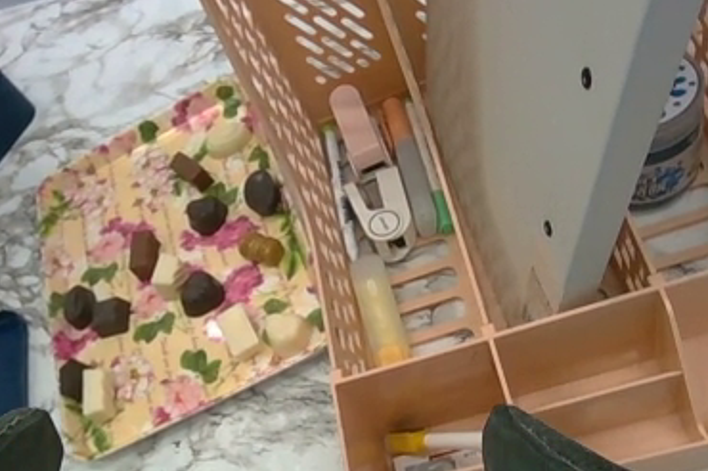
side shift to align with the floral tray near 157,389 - left 3.6 inches
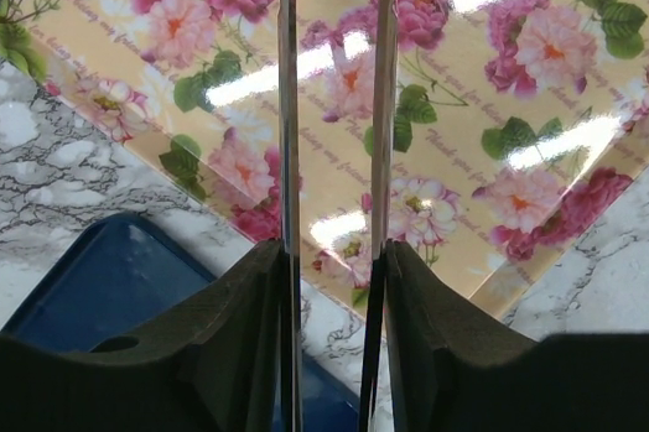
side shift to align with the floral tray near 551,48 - right 3.4 inches
